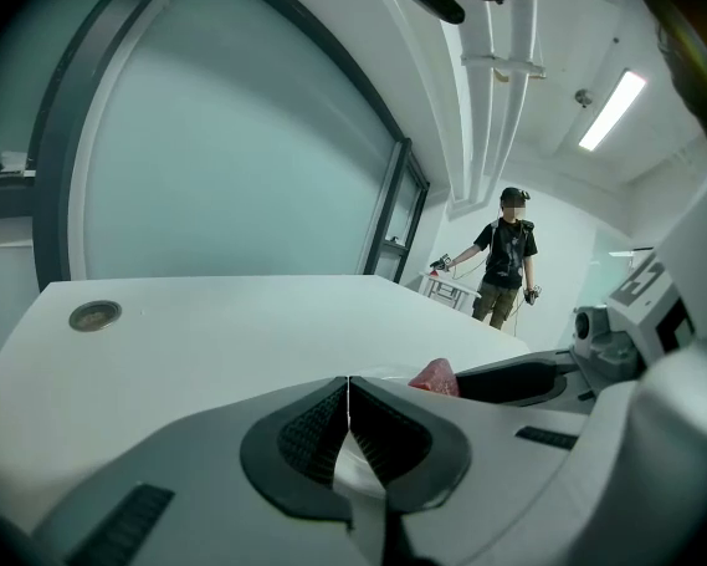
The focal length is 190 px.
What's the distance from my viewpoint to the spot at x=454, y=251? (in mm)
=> 2930 millimetres.
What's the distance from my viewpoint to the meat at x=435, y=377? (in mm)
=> 113 millimetres.
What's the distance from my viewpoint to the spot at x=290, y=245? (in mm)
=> 897 millimetres.
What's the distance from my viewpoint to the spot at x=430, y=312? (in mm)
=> 525 millimetres.
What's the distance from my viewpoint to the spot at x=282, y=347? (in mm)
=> 205 millimetres.
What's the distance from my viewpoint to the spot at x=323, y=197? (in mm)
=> 953 millimetres.
